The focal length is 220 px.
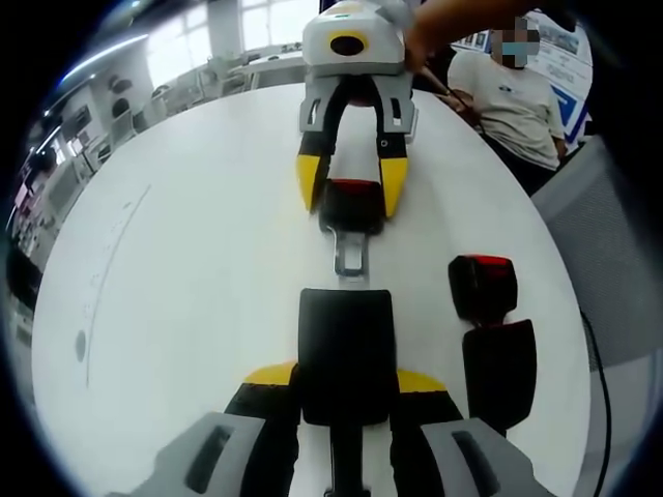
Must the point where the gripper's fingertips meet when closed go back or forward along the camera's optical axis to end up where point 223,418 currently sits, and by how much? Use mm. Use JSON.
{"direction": "back", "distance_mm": 63}

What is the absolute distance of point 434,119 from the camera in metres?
0.33

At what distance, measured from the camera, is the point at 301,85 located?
43.9 centimetres

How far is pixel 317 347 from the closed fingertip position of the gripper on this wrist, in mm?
26

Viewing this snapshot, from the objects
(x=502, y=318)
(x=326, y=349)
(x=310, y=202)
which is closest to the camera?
(x=326, y=349)

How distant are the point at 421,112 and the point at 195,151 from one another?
16.74 inches

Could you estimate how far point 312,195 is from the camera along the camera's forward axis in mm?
173

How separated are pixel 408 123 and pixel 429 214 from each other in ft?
0.28

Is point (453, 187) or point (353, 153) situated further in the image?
point (353, 153)

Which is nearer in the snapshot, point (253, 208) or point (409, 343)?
point (409, 343)

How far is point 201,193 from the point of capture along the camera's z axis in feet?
0.68

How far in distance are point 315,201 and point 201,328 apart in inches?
5.51

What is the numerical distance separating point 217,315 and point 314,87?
0.663 feet

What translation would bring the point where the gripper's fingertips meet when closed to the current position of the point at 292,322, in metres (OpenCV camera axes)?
(-0.036, -0.021, 0.024)

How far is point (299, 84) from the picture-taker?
44.8 centimetres

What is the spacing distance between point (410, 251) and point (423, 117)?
1.069 ft

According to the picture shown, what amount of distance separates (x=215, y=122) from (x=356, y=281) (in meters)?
0.44

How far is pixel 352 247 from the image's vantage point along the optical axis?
164 millimetres

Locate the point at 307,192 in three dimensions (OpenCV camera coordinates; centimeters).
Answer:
(-2.8, -6.1, 17.2)

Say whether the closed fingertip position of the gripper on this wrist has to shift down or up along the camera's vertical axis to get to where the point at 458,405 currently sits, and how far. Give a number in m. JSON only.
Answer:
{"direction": "down", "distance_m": 0.035}

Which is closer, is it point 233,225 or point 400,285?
point 400,285

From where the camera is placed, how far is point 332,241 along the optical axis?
172 millimetres

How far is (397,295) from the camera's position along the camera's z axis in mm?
150

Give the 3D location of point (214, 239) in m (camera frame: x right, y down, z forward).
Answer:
(-0.114, -0.023, 0.173)

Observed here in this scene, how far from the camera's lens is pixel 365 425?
0.09 metres

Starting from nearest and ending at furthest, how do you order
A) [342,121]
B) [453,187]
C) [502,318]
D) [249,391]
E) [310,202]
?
[249,391] → [502,318] → [310,202] → [453,187] → [342,121]

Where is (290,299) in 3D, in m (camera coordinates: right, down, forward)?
(-0.035, 0.024, 0.148)
